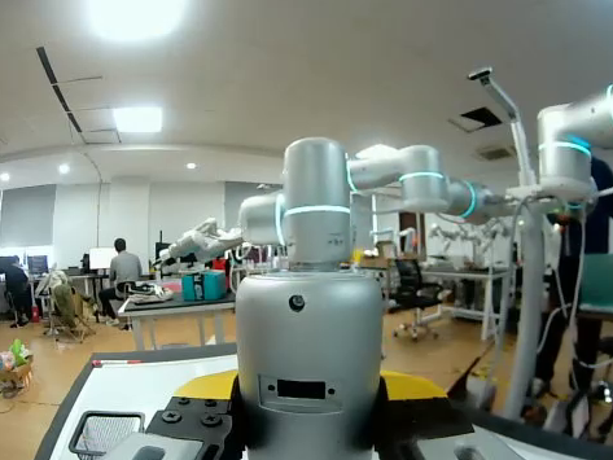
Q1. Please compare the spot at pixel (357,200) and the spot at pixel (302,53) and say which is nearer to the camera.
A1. the spot at pixel (302,53)

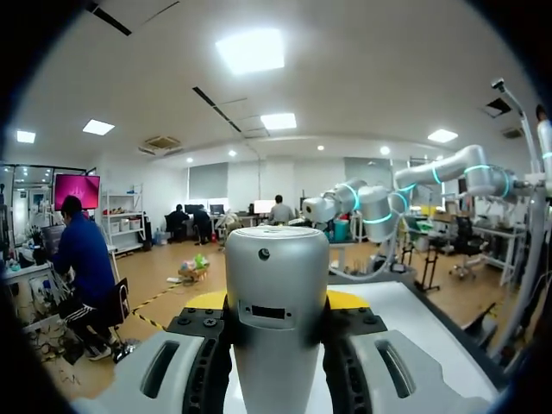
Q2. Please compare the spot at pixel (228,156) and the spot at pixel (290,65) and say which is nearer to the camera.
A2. the spot at pixel (290,65)

